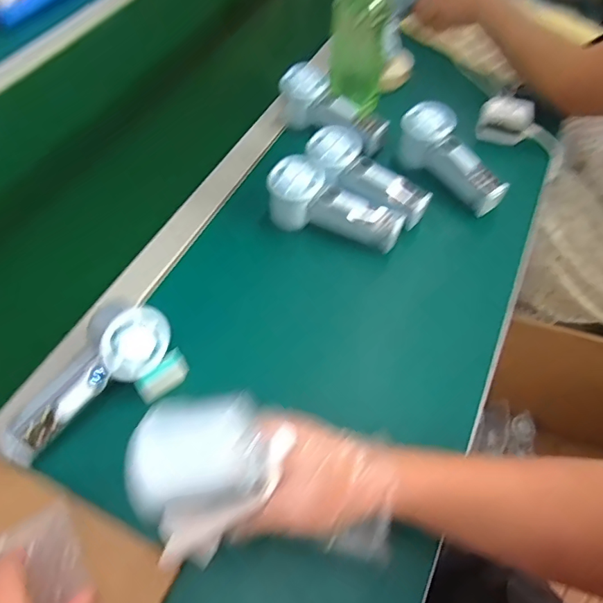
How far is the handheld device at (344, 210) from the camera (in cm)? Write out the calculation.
Edge pixels: (267, 176), (390, 250)
Actual size ~ 16.3 cm
Size in the image = sqrt((390 - 267)**2 + (250 - 176)**2) = 144 px
Focal length ~ 490 px
Distance = focal length * actual size / size in the image = 490 * 16.3 / 144 = 55.5 cm
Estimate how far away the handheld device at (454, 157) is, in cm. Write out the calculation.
Edge pixels: (407, 111), (485, 214)
Actual size ~ 16.1 cm
Size in the image = sqrt((485 - 407)**2 + (214 - 111)**2) = 129 px
Distance = focal length * actual size / size in the image = 490 * 16.1 / 129 = 61.2 cm
